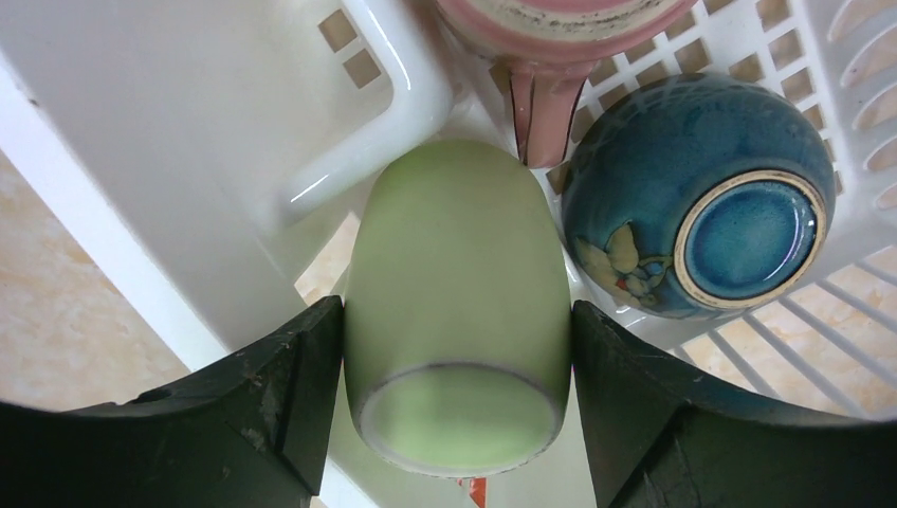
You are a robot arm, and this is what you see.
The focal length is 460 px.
[request] In a right-to-left scan of the image, is the dish rack at (203,182) met before or after the midpoint? Return JSON.
[reply] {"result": "after"}
[request] Which side should I shove the dish rack at (203,182) from, right or left, so it slides out of the frame across the more distant side edge? Return JSON.
[reply] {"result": "left"}
